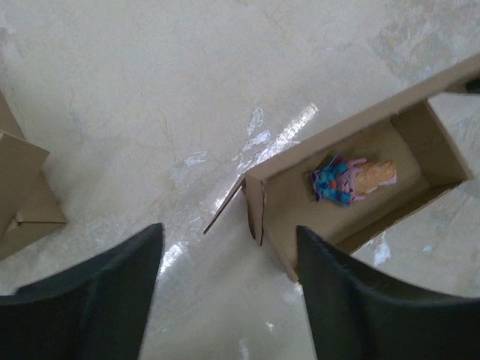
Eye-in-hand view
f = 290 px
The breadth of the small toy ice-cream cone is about 2.4cm.
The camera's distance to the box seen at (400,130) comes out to 30.4cm.
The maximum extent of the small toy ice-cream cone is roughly 4.0cm.
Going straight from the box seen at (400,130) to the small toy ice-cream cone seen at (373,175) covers 7.8cm.
